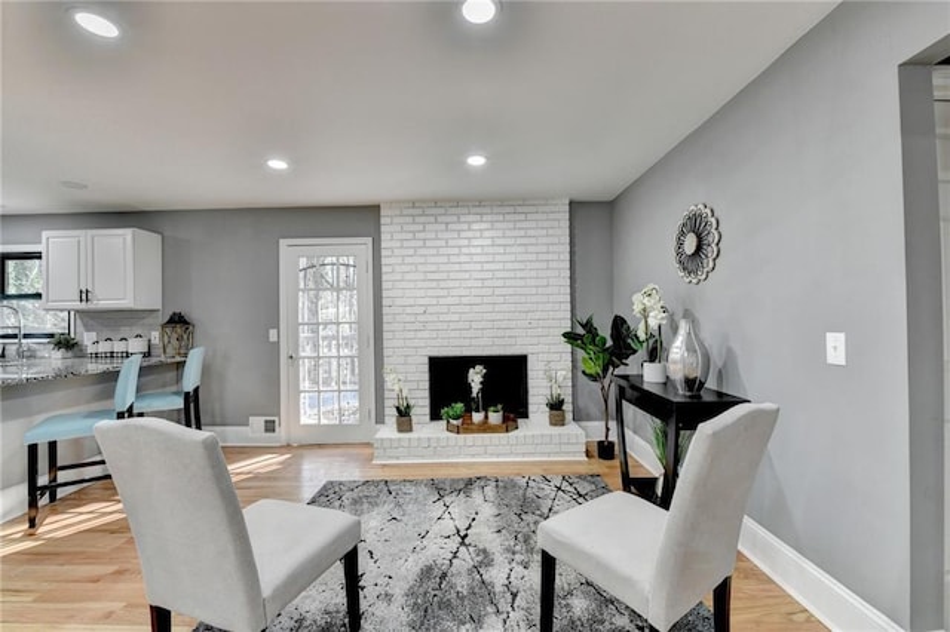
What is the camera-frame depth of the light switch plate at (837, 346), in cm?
160.8
